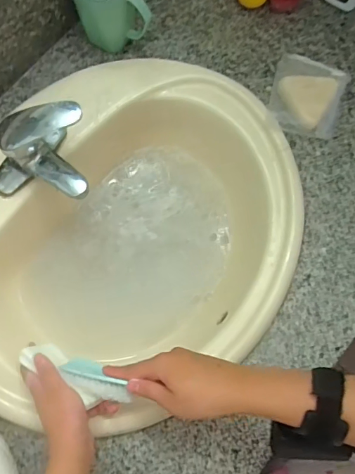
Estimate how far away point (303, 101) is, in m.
0.585
